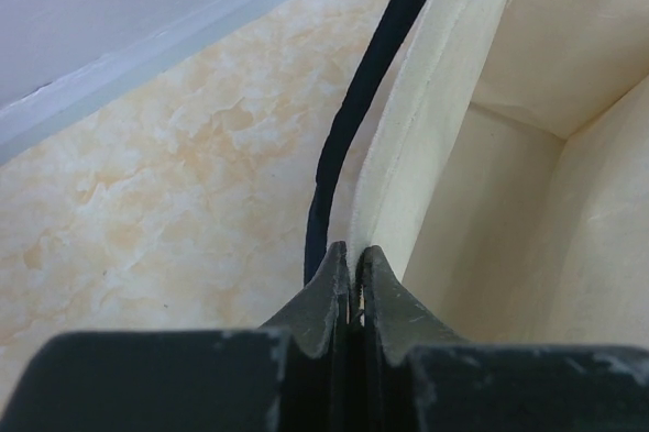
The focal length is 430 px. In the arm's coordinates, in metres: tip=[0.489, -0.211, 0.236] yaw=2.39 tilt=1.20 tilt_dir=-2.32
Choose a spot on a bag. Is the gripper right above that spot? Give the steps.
Bag: pixel (528, 198)
Where the gripper would land: (361, 309)
Gap right in the picture ~ 0.143 m
Gap up in the picture ~ 0.091 m
Picture right, in the arm's axes = (cos(yaw), sin(yaw)) = (cos(2.39), sin(2.39)) = (-0.731, 0.683)
Picture up, in the arm's axes = (-sin(yaw), cos(yaw)) = (-0.683, -0.731)
Move = gap right * picture right + gap up * picture up = 0.143 * (-0.731, 0.683) + 0.091 * (-0.683, -0.731) = (-0.167, 0.031) m
Goal = tip + move = (0.489, -0.211) + (-0.167, 0.031) = (0.322, -0.180) m
Distance to move = sqrt((-0.167)**2 + 0.031**2) = 0.170 m
Lined up (within 0.02 m)? 0.170 >= 0.02, so no
